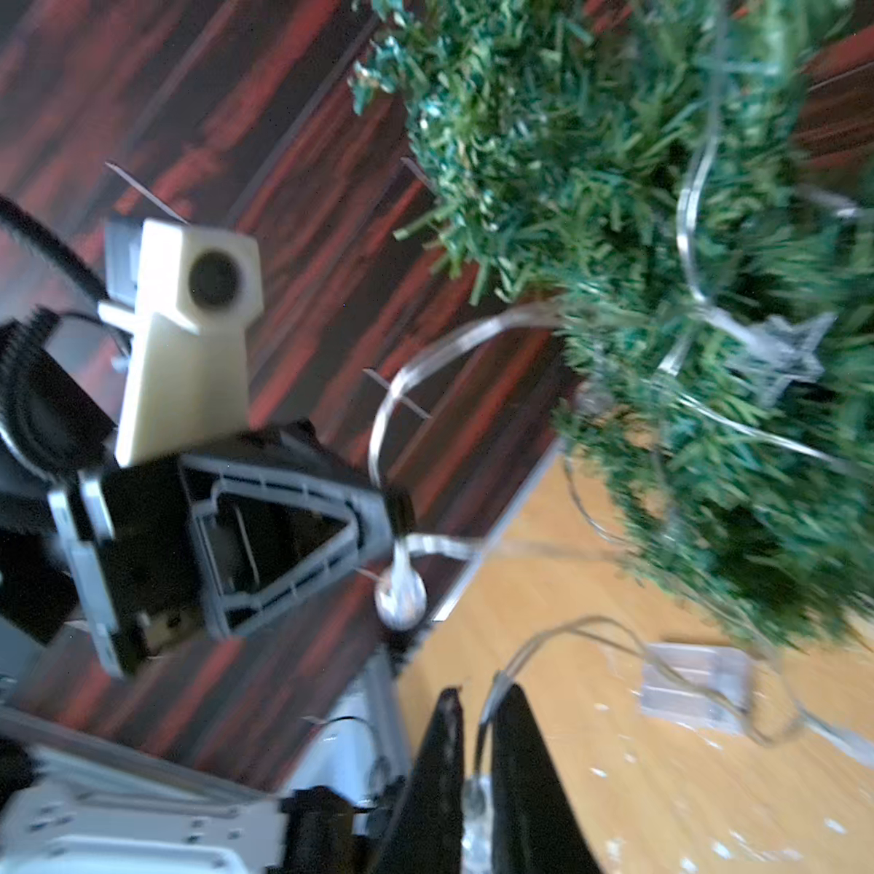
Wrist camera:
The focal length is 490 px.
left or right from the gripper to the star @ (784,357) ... Right.
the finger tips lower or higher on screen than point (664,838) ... Higher.
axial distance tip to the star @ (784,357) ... 88mm.
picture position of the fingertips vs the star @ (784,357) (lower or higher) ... Lower.
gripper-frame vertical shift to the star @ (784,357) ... 38mm up.
